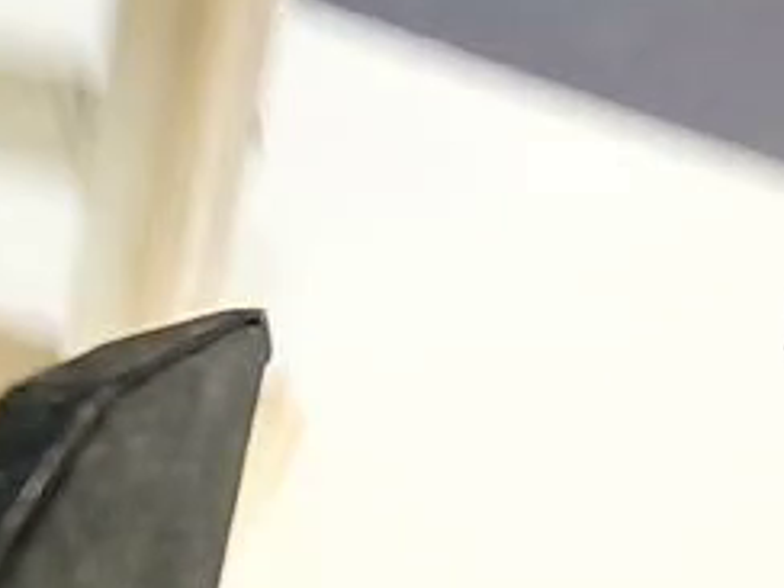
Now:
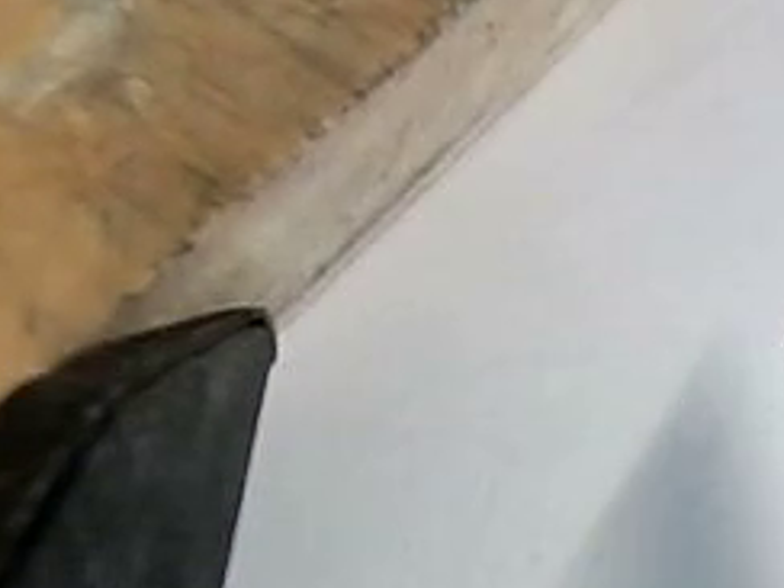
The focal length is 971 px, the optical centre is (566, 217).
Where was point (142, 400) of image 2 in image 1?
on the gripper
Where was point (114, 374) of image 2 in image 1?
on the gripper
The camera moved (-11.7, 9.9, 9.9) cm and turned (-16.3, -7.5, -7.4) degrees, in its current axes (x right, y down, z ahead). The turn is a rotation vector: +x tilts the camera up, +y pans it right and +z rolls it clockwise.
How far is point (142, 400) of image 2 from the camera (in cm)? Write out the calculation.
Same point in image 1: it moves with the camera, so can't triangulate
Estimated depth ≈ 7.4 cm
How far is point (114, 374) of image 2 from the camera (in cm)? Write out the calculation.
Same point in image 1: it moves with the camera, so can't triangulate
Estimated depth ≈ 7.7 cm
